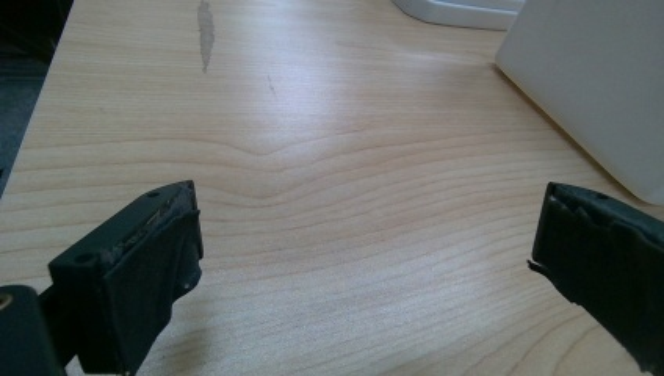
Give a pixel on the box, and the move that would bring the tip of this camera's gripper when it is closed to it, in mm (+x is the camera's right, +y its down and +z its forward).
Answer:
[595,86], offset (152, -64, 95)

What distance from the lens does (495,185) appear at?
7.00 inches

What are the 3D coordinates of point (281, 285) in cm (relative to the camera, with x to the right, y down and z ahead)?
(-1.7, 3.3, 11.5)

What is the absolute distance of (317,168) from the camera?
15.6cm

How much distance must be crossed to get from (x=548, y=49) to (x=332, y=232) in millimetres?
210

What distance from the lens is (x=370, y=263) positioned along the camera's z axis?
0.421 feet

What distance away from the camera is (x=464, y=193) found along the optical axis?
167 millimetres

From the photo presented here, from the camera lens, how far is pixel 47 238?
0.354 ft

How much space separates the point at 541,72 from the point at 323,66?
15.5cm

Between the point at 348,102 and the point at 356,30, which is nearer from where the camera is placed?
the point at 348,102

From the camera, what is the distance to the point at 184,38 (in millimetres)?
204

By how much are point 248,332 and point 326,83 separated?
15.0 cm

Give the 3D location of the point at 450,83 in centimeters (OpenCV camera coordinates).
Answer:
(8.5, -7.5, 24.4)

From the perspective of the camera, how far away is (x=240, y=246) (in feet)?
0.397

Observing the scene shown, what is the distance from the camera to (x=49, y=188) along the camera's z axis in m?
0.119
